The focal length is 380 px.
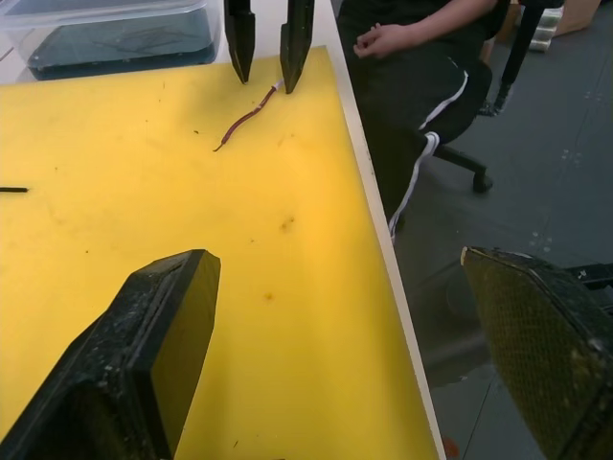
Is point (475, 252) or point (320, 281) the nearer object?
point (475, 252)

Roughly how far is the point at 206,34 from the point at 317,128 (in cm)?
19.7

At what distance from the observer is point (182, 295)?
71 mm

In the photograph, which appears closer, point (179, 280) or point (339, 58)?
point (179, 280)

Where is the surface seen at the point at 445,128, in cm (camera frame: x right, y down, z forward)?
(34.6, -24.2, 92.8)

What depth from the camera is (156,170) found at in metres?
0.255

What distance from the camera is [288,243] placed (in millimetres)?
206

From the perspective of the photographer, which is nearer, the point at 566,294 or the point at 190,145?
the point at 566,294

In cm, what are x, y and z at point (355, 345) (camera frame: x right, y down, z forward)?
(2.2, 5.2, 16.8)

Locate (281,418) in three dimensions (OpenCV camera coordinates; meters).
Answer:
(-0.010, 0.076, 0.151)

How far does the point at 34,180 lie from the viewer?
0.853 feet

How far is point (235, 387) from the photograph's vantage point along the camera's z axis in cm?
15.9

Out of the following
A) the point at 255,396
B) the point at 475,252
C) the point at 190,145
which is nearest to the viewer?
the point at 475,252

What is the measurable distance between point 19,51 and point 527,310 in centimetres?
47.4

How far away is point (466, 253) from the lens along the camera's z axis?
0.330 feet

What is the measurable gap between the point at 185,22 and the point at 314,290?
1.004ft

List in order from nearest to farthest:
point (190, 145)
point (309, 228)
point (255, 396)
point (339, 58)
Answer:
point (255, 396)
point (309, 228)
point (190, 145)
point (339, 58)

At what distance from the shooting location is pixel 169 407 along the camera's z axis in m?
0.063

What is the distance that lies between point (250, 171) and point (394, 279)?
116mm

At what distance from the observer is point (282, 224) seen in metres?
0.215

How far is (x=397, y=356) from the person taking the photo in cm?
16.3

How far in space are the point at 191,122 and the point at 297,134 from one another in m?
0.085
